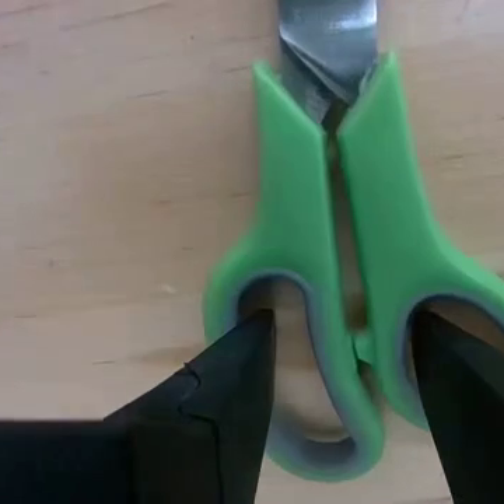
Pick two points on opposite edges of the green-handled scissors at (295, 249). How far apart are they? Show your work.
Real size ≈ 4.9 cm
Endpoints: (205, 296), (422, 185)
Apparent size = sqrt((422 - 205)^2 + (296 - 185)^2) = 244 px
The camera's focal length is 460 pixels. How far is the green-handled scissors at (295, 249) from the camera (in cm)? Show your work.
Depth = focal length * real size / apparent size = 460 * 4.9 / 244 = 9.2 cm
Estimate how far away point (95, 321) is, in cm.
10.3
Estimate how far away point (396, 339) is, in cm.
9.9
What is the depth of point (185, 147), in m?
0.083
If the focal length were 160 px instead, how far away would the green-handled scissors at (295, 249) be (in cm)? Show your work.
Depth = focal length * real size / apparent size = 160 * 4.9 / 244 = 3.2 cm
